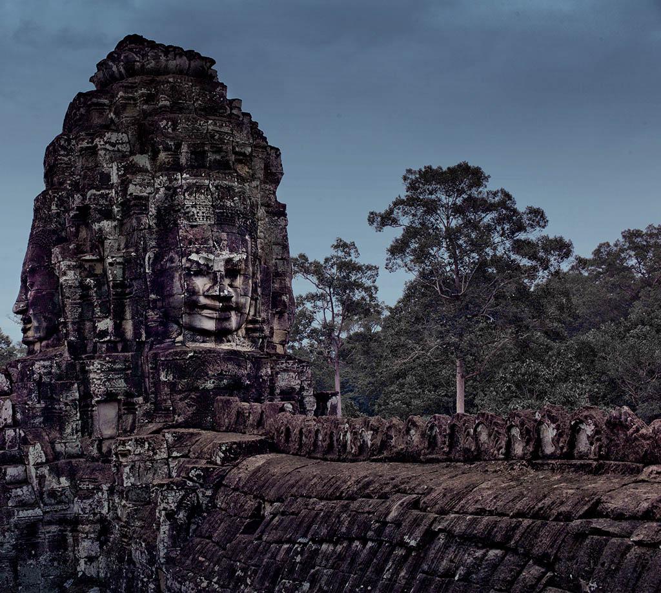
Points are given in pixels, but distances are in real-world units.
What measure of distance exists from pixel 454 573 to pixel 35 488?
29.5 feet

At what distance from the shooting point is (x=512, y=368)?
23516 millimetres

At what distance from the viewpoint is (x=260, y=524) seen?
326 inches

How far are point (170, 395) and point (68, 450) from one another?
99.6 inches

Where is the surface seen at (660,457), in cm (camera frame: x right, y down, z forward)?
(198, 97, 500)

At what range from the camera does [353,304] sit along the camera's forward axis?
33188 millimetres

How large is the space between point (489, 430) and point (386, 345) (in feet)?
67.2

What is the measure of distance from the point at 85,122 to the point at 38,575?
7.40 metres

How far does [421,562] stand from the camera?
5801 mm

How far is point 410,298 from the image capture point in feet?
88.7

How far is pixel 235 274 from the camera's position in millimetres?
12195

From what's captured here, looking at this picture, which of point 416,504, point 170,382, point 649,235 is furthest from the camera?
point 649,235

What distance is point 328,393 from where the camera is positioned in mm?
14703

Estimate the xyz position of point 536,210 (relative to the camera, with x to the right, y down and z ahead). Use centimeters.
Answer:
(643, -271, 2609)

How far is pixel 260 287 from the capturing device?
1340cm

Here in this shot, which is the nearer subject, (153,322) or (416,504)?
(416,504)

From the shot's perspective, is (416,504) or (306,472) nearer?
(416,504)

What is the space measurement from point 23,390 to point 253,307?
386 centimetres

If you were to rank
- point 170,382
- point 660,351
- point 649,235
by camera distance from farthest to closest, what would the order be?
1. point 649,235
2. point 660,351
3. point 170,382

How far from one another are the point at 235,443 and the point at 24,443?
4.72m

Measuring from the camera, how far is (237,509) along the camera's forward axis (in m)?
8.83

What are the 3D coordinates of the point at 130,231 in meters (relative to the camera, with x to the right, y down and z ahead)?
(-3.08, -1.00, 12.86)

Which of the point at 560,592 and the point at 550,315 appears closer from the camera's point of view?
the point at 560,592
